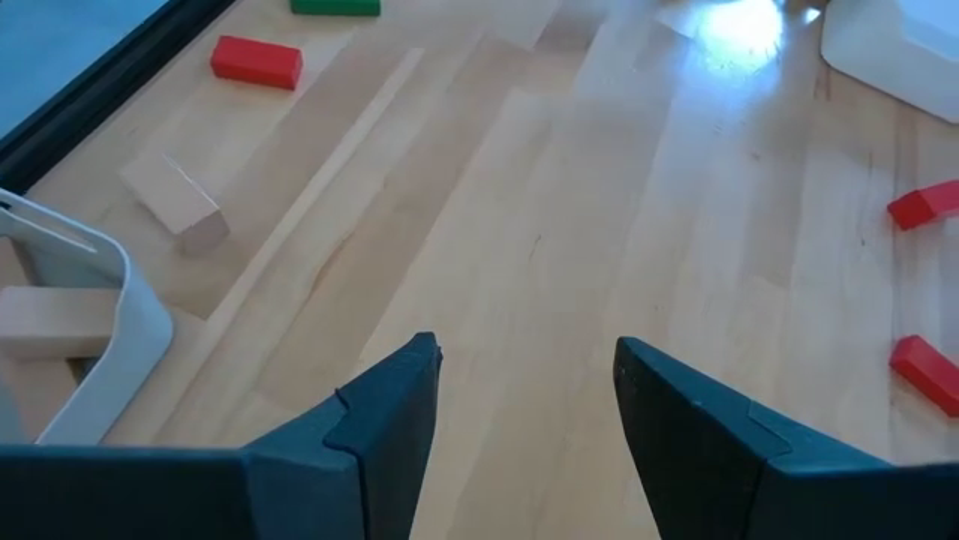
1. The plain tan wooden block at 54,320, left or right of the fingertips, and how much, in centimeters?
Maybe 22.9 centimeters left.
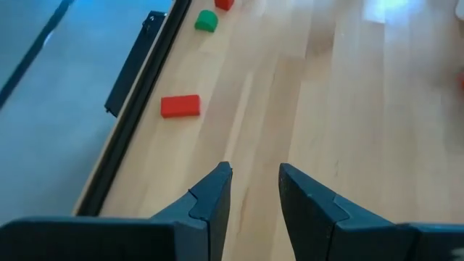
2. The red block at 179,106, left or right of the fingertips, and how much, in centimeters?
Maybe 9.8 centimeters left.
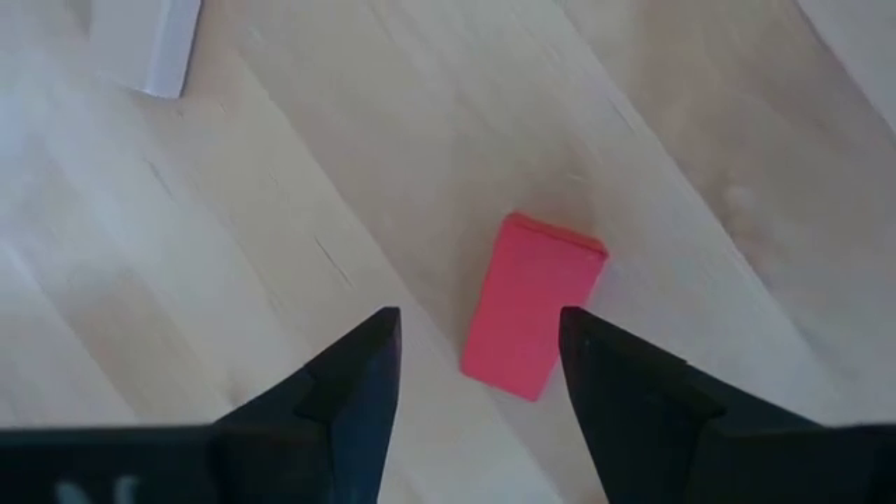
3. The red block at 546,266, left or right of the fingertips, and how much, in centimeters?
Maybe 1.9 centimeters right.
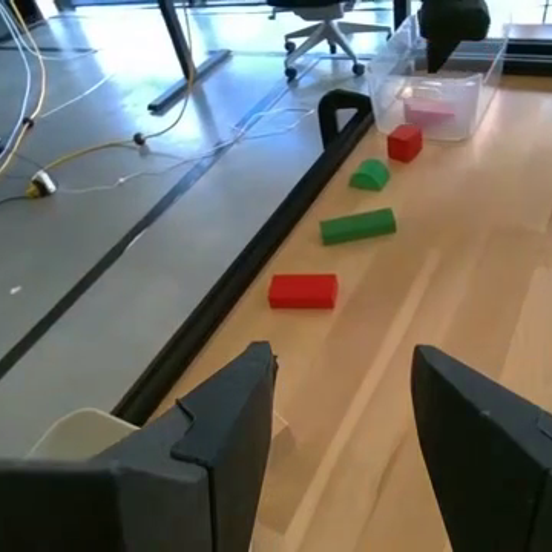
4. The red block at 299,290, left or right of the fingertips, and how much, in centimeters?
Maybe 1.1 centimeters left.
